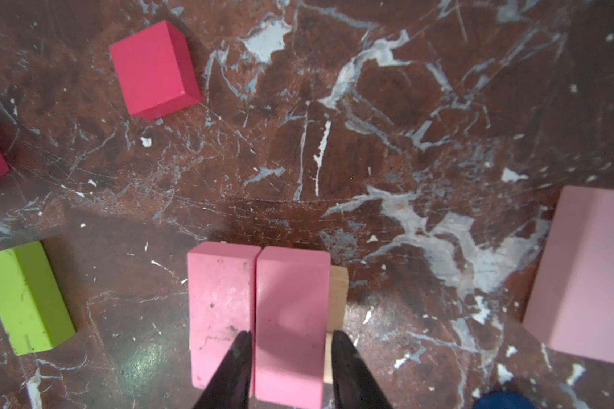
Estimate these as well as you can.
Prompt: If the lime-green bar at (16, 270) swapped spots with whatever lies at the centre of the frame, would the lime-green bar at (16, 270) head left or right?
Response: right

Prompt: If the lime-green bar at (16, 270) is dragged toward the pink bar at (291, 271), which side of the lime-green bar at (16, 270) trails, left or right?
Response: left

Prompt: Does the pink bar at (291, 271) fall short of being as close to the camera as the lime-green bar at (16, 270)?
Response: no

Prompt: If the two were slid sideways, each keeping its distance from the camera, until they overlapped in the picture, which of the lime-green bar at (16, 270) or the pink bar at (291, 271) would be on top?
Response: the pink bar

